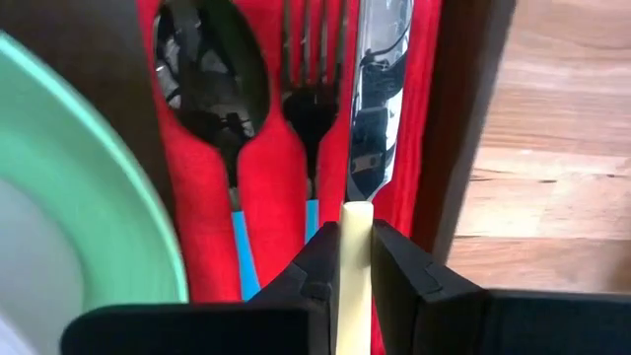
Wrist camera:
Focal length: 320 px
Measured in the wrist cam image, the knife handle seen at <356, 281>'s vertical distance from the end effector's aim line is 1 centimeter down.
